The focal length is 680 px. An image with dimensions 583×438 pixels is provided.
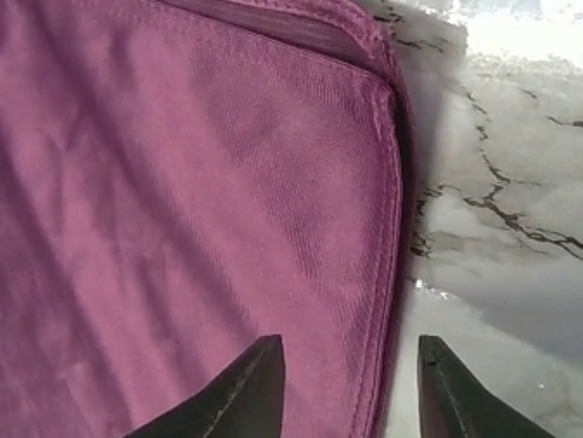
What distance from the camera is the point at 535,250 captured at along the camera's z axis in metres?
0.142

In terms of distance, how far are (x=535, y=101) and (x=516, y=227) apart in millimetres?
27

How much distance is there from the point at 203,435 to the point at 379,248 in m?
0.084

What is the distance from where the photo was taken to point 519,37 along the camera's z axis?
0.134 m

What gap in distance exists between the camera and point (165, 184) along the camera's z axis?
210mm

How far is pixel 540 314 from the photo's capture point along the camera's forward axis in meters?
0.145

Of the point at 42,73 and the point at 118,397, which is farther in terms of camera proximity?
the point at 118,397

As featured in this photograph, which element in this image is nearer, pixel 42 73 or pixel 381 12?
pixel 381 12

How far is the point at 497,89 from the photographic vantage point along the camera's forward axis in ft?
0.458

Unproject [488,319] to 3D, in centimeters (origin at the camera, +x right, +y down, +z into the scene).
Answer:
(4.6, 2.3, 15.3)

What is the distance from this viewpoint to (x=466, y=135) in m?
0.146

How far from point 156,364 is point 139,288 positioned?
28 mm

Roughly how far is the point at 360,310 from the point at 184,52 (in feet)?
0.276

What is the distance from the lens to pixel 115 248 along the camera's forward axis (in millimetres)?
236

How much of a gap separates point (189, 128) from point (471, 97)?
0.280 ft

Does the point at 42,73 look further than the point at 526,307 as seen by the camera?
Yes

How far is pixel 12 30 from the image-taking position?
23.9 centimetres

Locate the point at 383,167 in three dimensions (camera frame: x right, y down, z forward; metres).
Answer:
(0.021, -0.012, 0.156)

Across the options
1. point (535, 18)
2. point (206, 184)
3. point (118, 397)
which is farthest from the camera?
point (118, 397)

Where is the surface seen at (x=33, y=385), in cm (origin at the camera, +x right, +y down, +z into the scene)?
(-11.0, 7.2, 30.2)

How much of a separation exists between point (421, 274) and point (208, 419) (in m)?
0.080

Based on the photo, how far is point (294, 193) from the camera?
179 millimetres

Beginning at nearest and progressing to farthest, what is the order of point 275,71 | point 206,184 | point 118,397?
point 275,71 → point 206,184 → point 118,397
